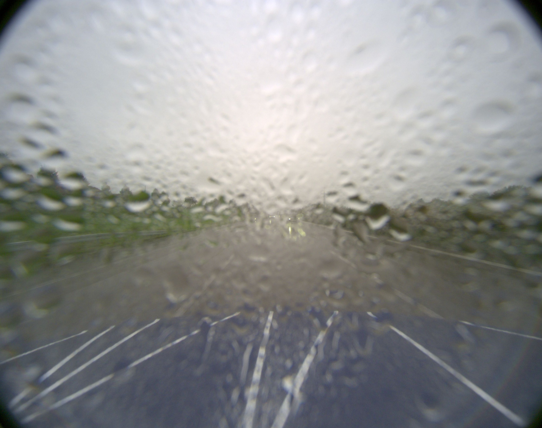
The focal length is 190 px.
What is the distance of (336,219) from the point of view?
22609mm

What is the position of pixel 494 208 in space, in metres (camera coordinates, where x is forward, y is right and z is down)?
(7.97, 9.31, -0.31)

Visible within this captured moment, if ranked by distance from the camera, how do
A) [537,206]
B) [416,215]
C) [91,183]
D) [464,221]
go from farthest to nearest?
[91,183]
[416,215]
[464,221]
[537,206]

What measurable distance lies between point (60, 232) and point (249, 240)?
532 inches

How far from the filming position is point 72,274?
579 cm

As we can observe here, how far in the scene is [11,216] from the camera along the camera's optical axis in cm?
2049

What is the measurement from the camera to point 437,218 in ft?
30.8

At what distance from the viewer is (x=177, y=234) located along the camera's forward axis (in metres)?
17.0

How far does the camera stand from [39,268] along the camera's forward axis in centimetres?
662

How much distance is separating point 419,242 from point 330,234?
5.94m

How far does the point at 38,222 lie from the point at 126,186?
2877 centimetres

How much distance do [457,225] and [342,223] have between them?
35.8 feet

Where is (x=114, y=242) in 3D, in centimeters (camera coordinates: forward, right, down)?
(1126, -931, 156)

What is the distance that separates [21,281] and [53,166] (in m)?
40.2

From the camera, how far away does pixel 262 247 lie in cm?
928

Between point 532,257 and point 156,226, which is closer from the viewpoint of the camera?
point 532,257

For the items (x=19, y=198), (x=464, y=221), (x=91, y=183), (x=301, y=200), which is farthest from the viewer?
(x=91, y=183)

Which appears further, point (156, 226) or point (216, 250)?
point (156, 226)

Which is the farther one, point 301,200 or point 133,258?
point 133,258

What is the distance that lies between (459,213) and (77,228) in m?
25.3

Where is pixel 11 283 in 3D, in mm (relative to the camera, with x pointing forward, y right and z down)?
(5109, -6986, 1804)

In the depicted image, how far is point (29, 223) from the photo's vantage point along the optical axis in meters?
19.4

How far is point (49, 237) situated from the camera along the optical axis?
39.2ft
